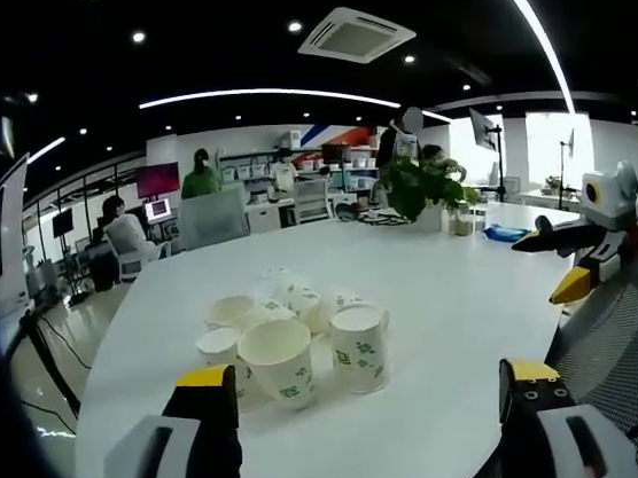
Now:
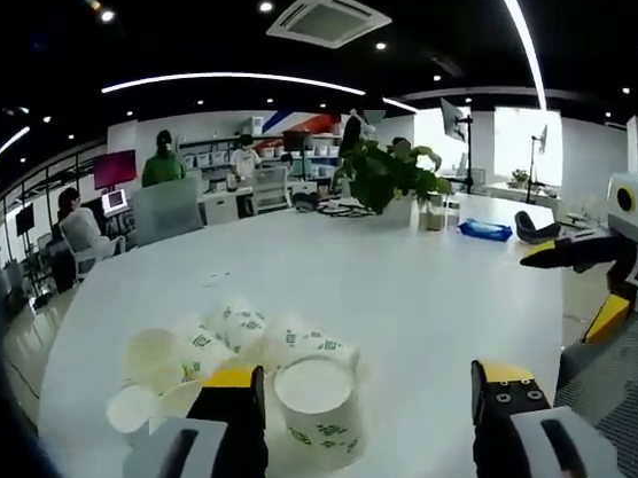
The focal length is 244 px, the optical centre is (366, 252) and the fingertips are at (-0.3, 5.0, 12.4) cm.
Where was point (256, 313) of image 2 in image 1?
[313, 289]
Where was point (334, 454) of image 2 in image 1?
[364, 376]
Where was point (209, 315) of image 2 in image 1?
[275, 291]
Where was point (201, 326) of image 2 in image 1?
[270, 296]
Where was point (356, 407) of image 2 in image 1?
[384, 345]
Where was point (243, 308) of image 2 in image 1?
[304, 285]
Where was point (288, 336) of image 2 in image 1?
[338, 300]
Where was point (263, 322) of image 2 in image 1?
[318, 295]
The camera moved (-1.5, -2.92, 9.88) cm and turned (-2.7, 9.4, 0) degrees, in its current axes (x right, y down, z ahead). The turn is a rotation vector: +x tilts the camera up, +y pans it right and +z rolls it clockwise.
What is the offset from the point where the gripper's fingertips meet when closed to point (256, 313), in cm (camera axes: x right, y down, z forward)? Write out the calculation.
Match in image 1: (313, 289)
Lens distortion: too large to triangulate
Estimated depth ≈ 25.3 cm
Right of the camera ≈ -12.6 cm
Down from the camera ≈ 7.0 cm
Offset = (right, down, depth) − fingertips = (-12.6, 7.0, 25.3) − (-0.3, 5.0, 12.4) = (-12.3, 2.0, 12.9) cm
If I closed now, would that point be between the fingertips? no
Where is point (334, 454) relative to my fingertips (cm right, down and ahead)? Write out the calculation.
Match in image 1: (364, 376)
Lens distortion: too large to triangulate
Estimated depth ≈ 13.1 cm
Right of the camera ≈ -2.3 cm
Down from the camera ≈ 14.8 cm
Offset = (right, down, depth) − fingertips = (-2.3, 14.8, 13.1) − (-0.3, 5.0, 12.4) = (-2.0, 9.8, 0.7) cm
If I closed now, would that point be between the fingertips? no
